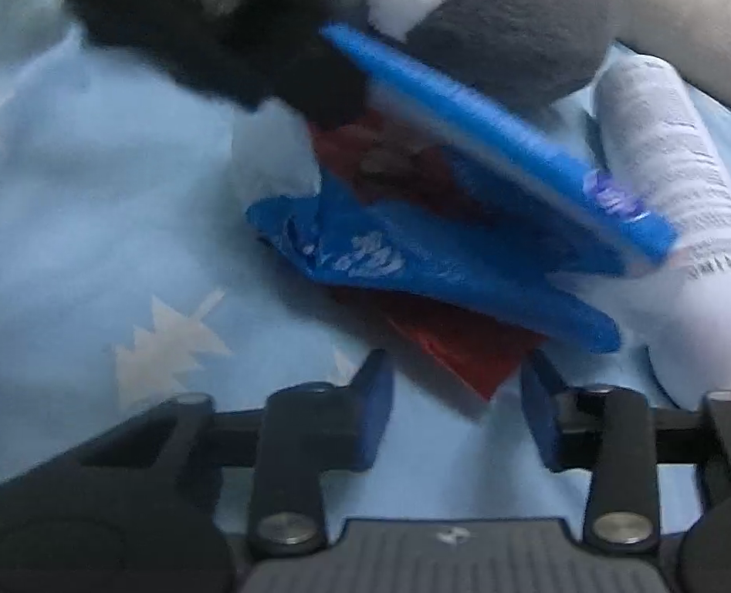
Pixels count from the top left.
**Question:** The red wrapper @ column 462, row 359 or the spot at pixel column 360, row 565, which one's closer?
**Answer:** The spot at pixel column 360, row 565.

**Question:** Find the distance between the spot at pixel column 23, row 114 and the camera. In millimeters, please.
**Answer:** 206 mm.

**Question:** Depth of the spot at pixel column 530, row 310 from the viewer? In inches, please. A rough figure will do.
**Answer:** 7 in.

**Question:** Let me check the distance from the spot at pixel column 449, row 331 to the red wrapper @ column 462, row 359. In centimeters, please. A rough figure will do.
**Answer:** 1 cm.

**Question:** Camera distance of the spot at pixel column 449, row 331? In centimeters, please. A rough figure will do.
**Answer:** 18 cm.

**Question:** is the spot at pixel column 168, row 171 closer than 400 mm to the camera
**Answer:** Yes.

